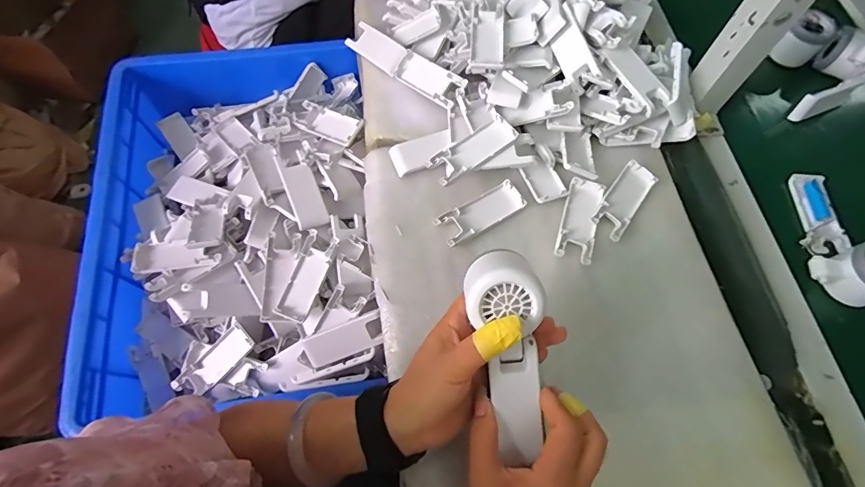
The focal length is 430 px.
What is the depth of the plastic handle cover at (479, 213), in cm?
49.2
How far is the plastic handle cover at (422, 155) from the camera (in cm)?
51.5
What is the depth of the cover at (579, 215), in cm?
49.1
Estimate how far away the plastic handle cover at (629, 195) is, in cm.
49.9
